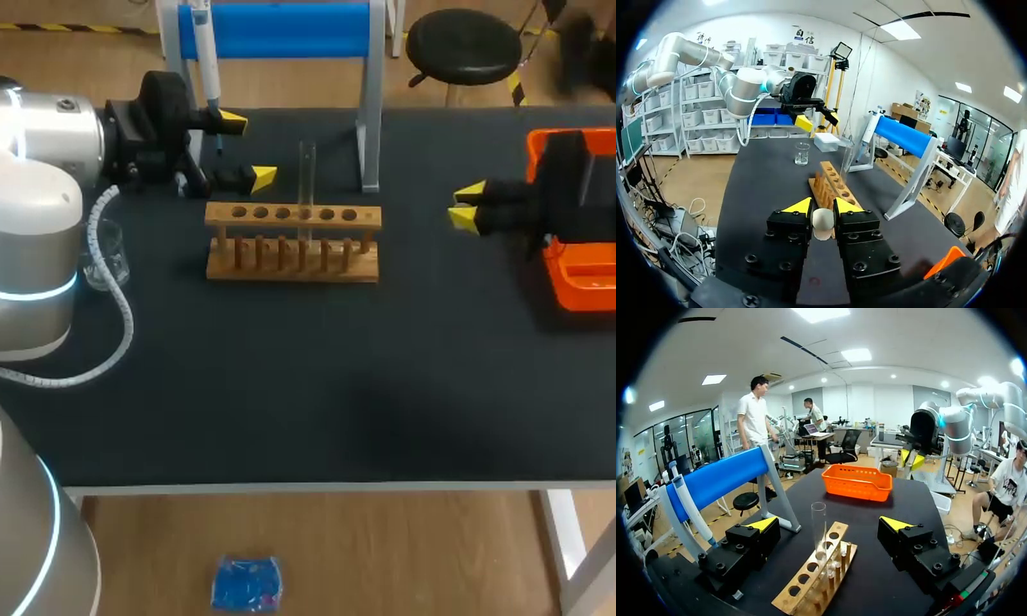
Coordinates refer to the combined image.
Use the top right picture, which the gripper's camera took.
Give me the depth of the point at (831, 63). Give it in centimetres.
around 166.2 cm
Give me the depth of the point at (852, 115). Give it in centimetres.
around 286.1 cm
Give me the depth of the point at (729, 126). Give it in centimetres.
around 161.9 cm
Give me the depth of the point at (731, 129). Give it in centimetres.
around 181.4 cm
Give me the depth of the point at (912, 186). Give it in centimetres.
around 30.8 cm
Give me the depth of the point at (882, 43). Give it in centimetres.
around 225.5 cm
